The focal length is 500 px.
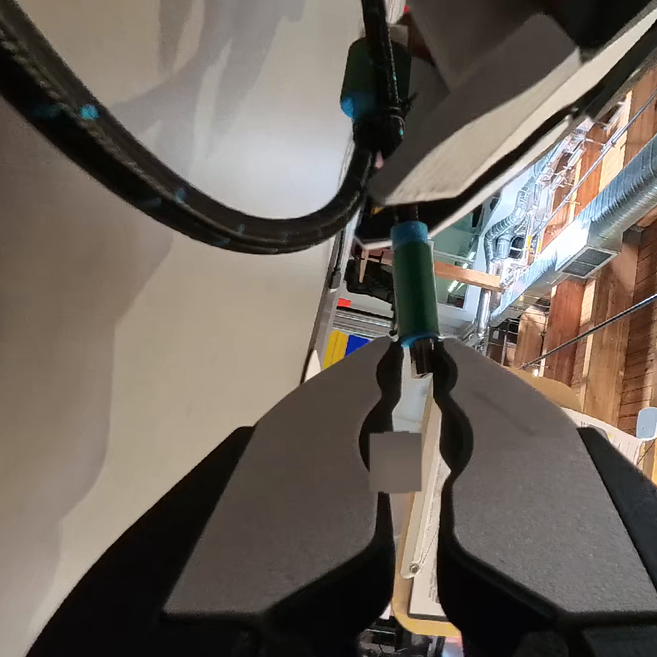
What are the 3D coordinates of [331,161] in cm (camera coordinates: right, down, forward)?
(0.8, -12.5, 40.3)

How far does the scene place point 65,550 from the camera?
126mm

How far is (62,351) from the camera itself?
11.2cm

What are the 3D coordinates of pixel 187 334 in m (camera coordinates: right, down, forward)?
(-0.044, 0.004, 0.177)

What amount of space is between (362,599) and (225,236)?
0.062 metres

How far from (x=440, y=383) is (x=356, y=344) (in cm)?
222.0

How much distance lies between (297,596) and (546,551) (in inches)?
1.37

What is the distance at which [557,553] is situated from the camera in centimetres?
6.3

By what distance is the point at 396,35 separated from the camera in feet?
0.603

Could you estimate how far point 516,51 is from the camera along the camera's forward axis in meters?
0.113

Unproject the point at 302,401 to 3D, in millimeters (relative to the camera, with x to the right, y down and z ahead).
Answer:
(-4, 16, 104)

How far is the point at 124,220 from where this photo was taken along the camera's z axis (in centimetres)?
12.6

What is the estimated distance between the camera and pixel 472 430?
0.292 feet

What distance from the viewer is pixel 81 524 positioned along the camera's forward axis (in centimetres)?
13.2

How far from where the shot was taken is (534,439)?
85 millimetres
